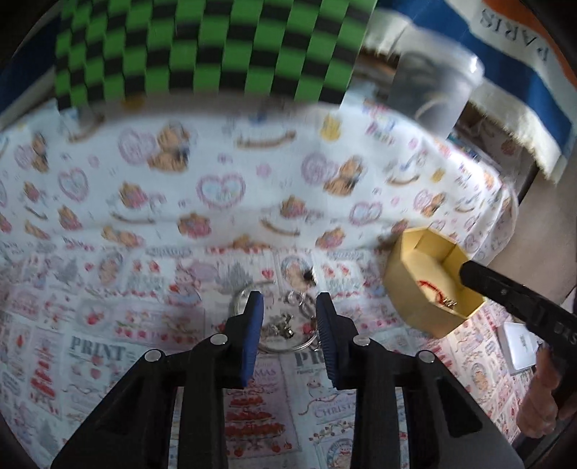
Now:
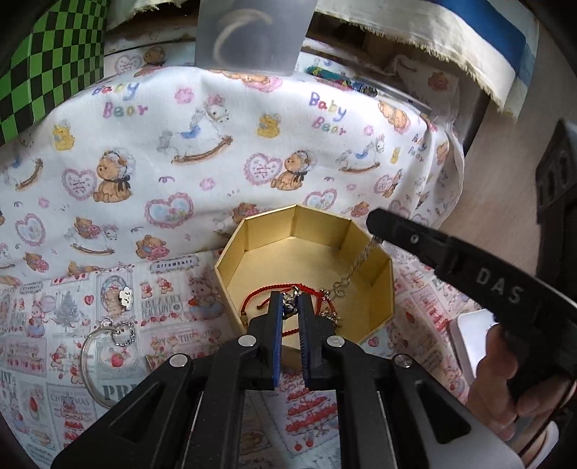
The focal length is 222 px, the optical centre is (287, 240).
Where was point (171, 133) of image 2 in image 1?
[397, 163]
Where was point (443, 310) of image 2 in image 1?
[493, 319]
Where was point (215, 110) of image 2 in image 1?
[420, 158]
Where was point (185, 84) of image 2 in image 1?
[416, 137]
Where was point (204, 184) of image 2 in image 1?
[393, 201]
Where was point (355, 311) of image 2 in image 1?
[455, 303]
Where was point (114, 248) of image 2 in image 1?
[302, 231]
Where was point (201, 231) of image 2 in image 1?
[371, 233]
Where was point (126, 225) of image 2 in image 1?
[331, 215]
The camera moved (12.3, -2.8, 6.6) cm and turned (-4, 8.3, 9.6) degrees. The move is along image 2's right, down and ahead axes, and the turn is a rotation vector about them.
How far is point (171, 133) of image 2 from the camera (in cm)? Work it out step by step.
In image 1: (397, 163)
Lens distortion: too large to triangulate
Estimated depth ≈ 10.4 cm
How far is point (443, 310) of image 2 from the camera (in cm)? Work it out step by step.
In image 1: (493, 319)
Lens distortion: too large to triangulate
Estimated depth ≈ 20.4 cm
